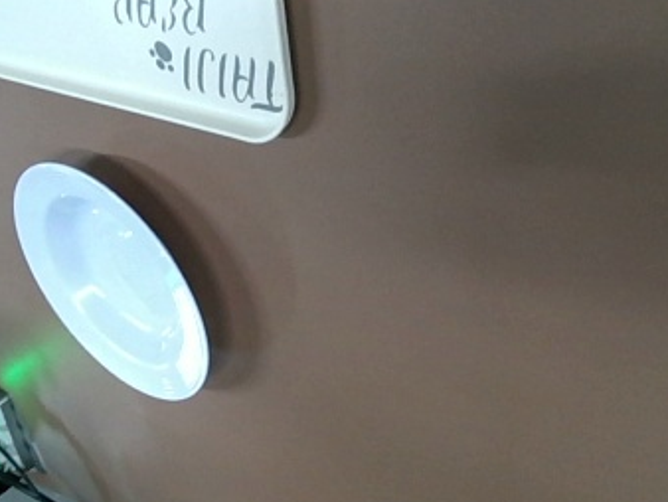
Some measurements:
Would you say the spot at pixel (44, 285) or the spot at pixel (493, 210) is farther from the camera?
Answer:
The spot at pixel (44, 285)
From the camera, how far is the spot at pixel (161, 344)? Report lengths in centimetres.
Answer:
63.0 cm
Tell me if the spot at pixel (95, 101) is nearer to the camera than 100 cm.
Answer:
Yes
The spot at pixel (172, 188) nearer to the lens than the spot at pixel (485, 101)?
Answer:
No
